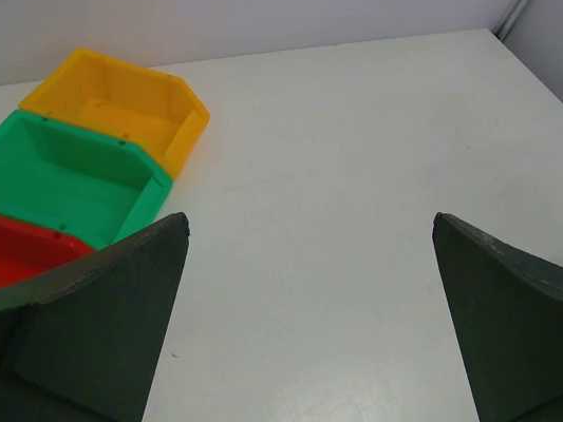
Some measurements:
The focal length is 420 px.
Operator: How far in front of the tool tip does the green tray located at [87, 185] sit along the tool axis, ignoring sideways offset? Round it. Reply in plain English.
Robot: The axial distance from the jaws to the green tray located at [87, 185] is 0.23 m.
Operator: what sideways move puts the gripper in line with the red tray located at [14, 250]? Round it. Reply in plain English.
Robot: The left/right displacement of the red tray located at [14, 250] relative to the tool tip is 0.30 m to the left.
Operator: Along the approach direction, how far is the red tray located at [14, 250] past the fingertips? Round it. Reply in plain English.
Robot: Moving straight along its axis, the tool tip reaches the level of the red tray located at [14, 250] after 0.12 m.
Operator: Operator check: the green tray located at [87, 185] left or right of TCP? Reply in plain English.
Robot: From the hand's current position, the green tray located at [87, 185] is to the left.
